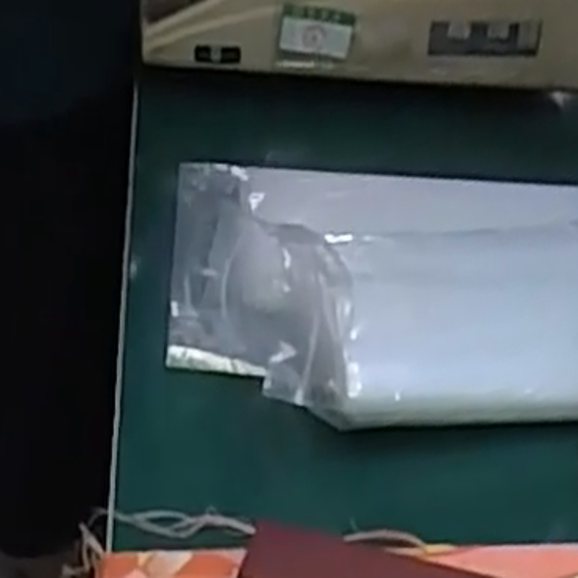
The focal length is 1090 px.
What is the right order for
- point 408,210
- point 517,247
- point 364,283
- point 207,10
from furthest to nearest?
point 207,10 > point 408,210 > point 517,247 > point 364,283

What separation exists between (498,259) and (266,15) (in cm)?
28.2

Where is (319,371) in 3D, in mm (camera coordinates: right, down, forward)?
(12, 32, 415)

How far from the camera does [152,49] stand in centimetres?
71.2

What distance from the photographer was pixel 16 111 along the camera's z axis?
93.5 cm

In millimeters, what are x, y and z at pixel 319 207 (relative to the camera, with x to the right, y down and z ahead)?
(17, -45, 606)

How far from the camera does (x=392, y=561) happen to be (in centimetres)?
33.3

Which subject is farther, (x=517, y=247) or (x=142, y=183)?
(x=142, y=183)

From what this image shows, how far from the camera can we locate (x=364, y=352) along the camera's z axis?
443mm

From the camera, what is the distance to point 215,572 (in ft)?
1.237

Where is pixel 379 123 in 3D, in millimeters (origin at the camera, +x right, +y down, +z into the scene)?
(65, -117, 782)

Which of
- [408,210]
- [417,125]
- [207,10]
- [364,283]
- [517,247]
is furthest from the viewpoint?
[417,125]

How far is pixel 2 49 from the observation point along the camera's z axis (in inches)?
34.44

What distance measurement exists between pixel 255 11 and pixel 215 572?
430 mm

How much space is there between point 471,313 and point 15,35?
57.4 centimetres

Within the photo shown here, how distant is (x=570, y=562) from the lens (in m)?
0.398

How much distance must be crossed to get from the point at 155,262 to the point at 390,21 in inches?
8.67

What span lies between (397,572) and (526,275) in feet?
0.682

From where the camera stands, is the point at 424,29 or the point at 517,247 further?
the point at 424,29

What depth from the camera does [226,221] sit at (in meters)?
0.509

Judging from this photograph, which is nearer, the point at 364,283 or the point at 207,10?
the point at 364,283

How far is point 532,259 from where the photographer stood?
1.662 ft
